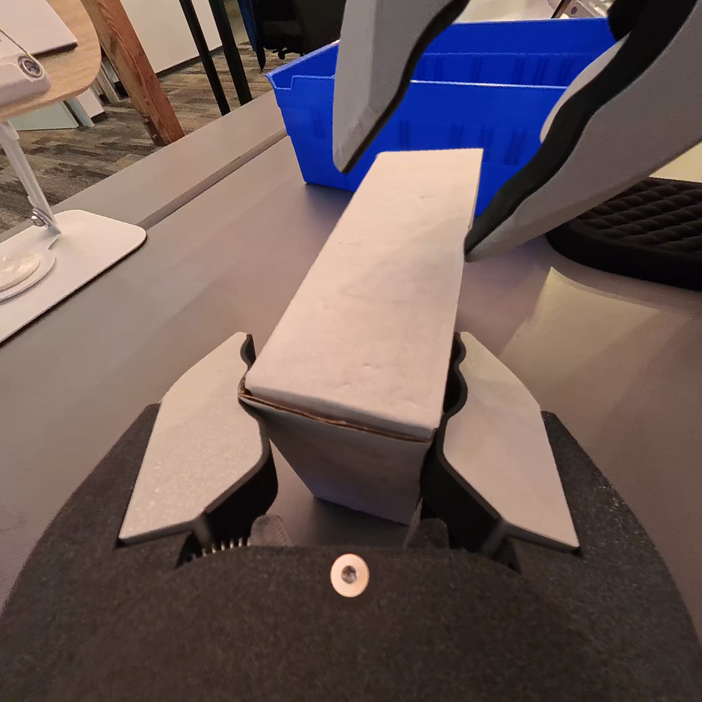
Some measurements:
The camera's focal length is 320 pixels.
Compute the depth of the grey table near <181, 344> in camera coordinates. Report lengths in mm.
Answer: 242mm
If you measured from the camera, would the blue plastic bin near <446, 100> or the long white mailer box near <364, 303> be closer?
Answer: The long white mailer box
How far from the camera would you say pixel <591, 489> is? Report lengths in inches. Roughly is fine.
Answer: 3in
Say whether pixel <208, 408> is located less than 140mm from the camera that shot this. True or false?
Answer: True
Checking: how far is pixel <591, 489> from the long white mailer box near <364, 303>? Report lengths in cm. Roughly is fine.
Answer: 7cm
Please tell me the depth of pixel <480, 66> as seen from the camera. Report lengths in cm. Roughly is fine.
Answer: 37cm
